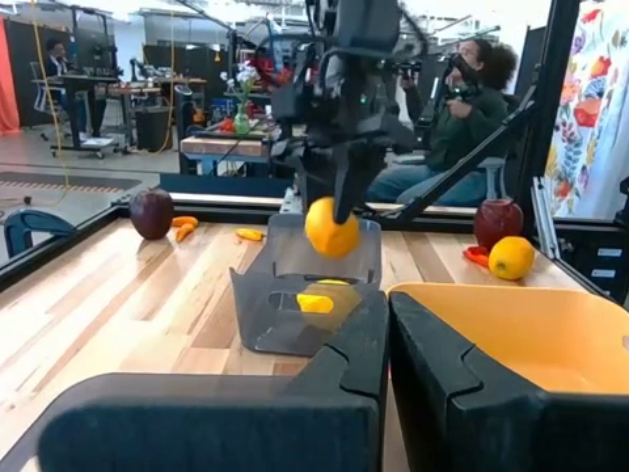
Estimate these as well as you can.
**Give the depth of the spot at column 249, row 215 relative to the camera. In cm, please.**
77.6 cm

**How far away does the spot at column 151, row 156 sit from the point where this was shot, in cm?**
548.4 cm

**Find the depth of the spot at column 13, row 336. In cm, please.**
42.6 cm

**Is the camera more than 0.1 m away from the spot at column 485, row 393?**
No

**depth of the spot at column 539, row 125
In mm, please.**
703 mm

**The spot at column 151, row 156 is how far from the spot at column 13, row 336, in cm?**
545.5 cm

